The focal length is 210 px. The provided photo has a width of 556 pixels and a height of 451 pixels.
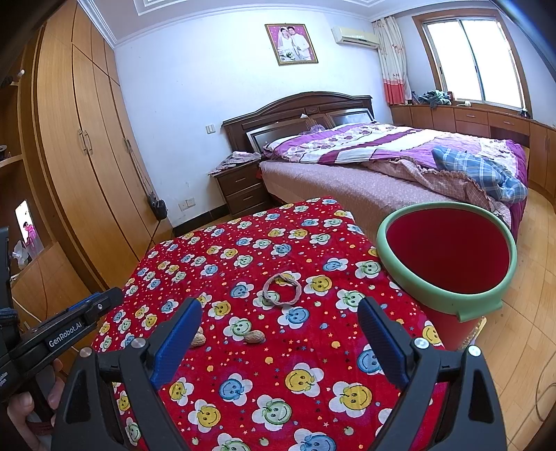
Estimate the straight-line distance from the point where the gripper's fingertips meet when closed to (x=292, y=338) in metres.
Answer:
0.120

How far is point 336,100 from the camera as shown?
2219 millimetres

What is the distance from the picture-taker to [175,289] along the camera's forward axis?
373mm

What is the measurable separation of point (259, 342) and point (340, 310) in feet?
0.336

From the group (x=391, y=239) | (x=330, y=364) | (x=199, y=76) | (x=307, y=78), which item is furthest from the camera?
(x=307, y=78)

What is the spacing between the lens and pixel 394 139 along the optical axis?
4.436ft

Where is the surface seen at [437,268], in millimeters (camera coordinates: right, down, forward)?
(350, 61, 371)

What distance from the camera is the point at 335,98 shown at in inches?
86.97

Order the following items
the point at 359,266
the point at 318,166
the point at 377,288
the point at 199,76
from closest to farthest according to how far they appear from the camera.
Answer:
the point at 377,288 < the point at 359,266 < the point at 318,166 < the point at 199,76

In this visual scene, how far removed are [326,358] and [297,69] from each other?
2793mm

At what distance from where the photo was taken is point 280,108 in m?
2.040

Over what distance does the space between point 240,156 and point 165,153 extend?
31.06 inches

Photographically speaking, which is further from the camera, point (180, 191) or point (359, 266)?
point (180, 191)

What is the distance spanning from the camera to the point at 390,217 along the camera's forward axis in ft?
1.080

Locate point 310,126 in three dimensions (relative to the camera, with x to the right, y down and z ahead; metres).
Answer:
(0.361, -1.306, 2.151)

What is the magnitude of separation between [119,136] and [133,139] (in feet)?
1.373

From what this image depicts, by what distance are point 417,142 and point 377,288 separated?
1.461m

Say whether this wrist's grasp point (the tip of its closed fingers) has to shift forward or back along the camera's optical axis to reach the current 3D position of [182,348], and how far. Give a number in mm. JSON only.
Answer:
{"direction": "back", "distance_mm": 47}

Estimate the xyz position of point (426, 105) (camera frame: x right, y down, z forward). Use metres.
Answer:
(2.051, -1.883, 1.967)

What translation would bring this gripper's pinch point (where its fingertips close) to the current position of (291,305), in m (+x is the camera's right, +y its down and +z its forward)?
(0.016, 0.048, 0.140)

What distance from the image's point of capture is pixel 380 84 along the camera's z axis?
7.750 ft

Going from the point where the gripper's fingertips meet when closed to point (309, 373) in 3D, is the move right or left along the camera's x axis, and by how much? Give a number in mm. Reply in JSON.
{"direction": "right", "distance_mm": 29}

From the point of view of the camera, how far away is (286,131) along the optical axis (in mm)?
2087

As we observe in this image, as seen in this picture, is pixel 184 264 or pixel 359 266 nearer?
pixel 359 266

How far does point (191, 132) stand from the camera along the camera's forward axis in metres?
1.844

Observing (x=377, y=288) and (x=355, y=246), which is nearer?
(x=377, y=288)

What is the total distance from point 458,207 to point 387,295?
256 mm
